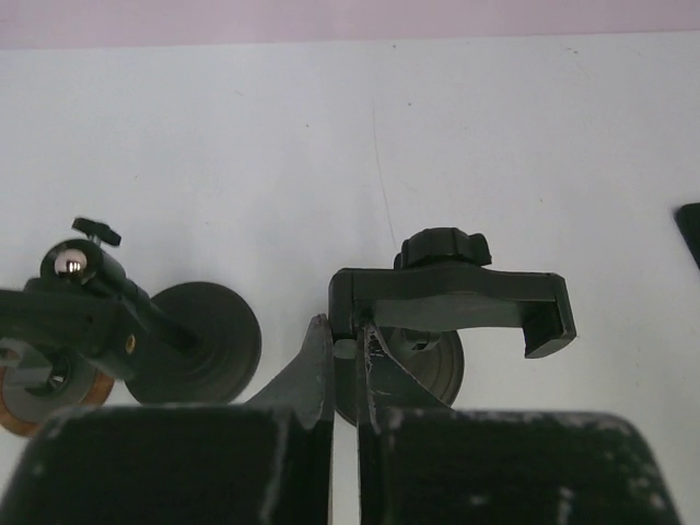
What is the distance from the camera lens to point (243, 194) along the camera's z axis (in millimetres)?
419

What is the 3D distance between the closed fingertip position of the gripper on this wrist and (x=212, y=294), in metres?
0.247

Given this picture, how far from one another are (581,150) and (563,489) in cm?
49.6

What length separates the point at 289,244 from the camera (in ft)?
1.309

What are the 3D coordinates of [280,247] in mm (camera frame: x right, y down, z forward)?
(-68, -17, 398)

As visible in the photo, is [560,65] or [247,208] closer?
[247,208]

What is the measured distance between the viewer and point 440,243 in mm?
144

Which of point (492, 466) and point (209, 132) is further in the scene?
point (209, 132)

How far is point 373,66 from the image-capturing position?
0.488 metres

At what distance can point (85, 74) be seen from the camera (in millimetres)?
472

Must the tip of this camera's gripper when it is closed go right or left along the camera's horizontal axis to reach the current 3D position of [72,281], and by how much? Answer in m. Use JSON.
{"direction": "left", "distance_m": 0.120}

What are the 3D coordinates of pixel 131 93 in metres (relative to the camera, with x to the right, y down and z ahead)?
(-0.243, -0.189, 0.464)

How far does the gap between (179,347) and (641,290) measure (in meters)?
0.406

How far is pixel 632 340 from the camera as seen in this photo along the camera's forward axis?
1.218 feet

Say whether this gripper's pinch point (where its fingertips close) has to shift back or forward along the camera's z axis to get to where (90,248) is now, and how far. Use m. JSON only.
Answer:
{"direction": "forward", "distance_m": 0.044}

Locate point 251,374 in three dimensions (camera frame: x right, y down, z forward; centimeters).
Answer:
(-8.4, 8.9, 34.8)

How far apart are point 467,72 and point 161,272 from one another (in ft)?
1.293

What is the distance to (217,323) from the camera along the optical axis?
0.354 m

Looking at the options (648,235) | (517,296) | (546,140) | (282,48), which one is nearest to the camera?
(517,296)

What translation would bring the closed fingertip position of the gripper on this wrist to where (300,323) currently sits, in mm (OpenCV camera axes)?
(-45, 32, 221)

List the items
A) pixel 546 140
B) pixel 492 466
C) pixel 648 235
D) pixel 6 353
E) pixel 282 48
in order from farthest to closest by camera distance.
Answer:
pixel 282 48 > pixel 546 140 > pixel 648 235 > pixel 6 353 > pixel 492 466

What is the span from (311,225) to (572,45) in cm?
39.3

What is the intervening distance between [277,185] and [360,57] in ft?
0.638

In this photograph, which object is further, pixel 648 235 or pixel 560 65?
pixel 560 65

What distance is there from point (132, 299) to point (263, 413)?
21.9 cm

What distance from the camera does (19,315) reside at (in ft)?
0.541

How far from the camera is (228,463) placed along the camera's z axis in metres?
0.032
